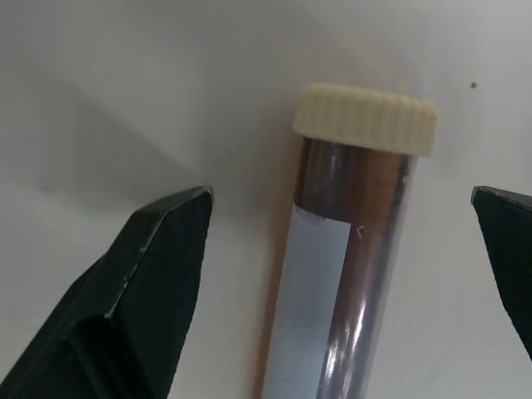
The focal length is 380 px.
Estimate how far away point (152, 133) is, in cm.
10.2
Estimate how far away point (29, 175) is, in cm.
9.8
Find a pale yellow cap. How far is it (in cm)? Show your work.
Pixel: (365, 117)
Opposite edges: (296, 107), (434, 130)
Size in pixels = √((434 - 296)² + (130 - 107)²) = 140 px
Real size ≈ 3.7 cm
Depth = focal length × real size / size in pixels = 380 × 3.7 / 140 = 10.0 cm
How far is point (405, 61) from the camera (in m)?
0.12
